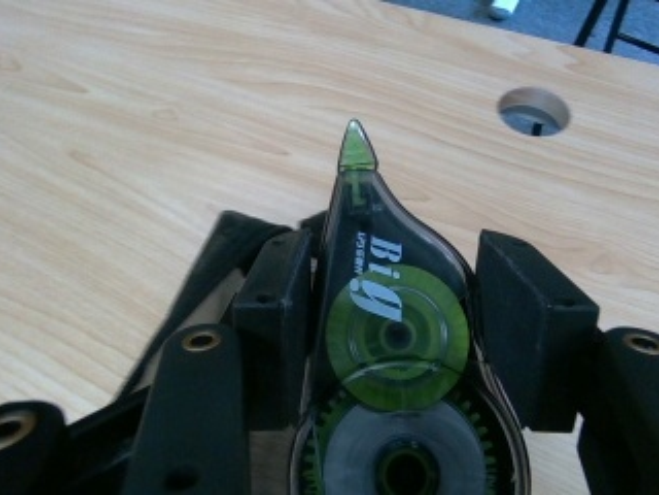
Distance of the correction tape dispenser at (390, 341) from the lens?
Somewhere near 0.080 metres.
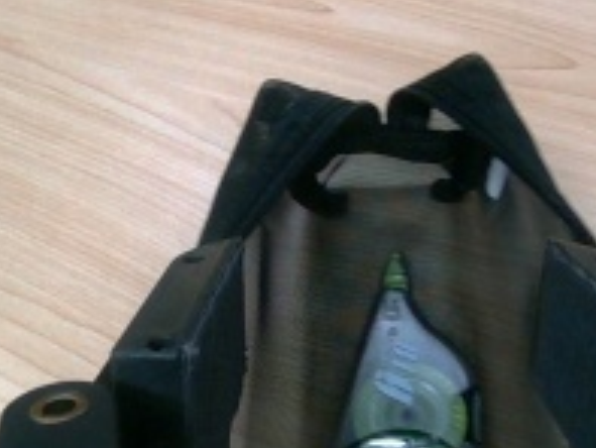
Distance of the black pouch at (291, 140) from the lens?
Somewhere near 0.163 metres.
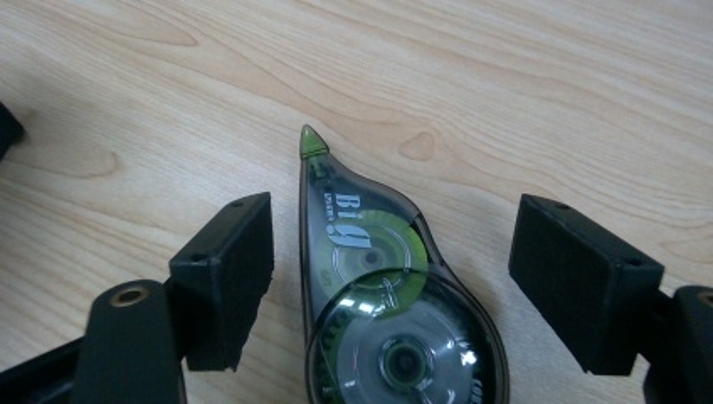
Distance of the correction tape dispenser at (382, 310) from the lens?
Somewhere near 0.091 metres.
